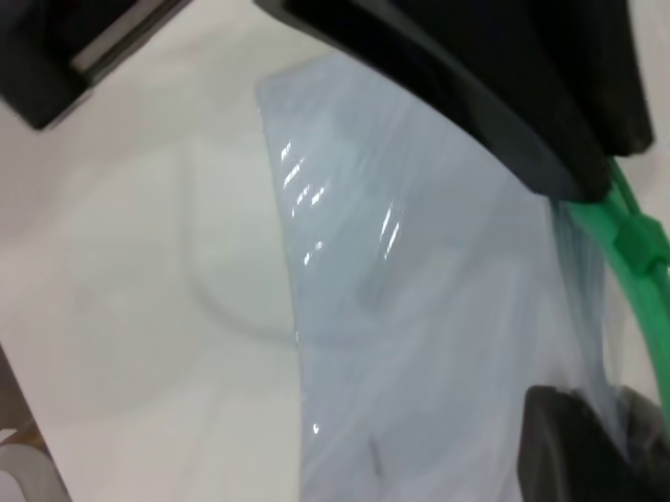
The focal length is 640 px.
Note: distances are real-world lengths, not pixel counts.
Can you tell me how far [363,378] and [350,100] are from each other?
15.2cm

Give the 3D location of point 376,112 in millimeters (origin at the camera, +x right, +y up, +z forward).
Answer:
(26, 79, 348)

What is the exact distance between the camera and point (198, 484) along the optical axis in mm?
340

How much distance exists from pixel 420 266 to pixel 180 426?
0.517 ft

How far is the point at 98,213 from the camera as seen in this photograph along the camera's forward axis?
40.0 cm

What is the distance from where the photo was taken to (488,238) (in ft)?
1.037

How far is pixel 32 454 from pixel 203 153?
0.472 m

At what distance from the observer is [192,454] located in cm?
34.6

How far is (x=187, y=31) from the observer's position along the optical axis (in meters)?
0.413

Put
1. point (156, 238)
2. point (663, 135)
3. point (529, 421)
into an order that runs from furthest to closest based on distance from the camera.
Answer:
point (156, 238), point (663, 135), point (529, 421)

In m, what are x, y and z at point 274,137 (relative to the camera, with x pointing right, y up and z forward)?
(-0.032, 0.069, 0.371)

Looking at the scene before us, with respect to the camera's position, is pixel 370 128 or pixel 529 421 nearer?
pixel 529 421

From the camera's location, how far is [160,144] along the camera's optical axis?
1.311 ft

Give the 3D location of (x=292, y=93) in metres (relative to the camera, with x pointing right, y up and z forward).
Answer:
(-0.021, 0.094, 0.369)

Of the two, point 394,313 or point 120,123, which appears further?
point 120,123

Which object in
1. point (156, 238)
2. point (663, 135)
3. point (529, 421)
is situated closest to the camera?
point (529, 421)

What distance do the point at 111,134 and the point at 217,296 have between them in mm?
135

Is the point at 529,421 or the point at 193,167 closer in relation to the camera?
the point at 529,421

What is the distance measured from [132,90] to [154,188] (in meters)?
0.072

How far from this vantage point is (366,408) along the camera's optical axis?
0.320 meters

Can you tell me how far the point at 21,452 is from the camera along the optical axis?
2.250 ft

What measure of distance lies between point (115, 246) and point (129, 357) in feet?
0.228

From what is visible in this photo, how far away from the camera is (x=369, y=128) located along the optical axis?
0.349m
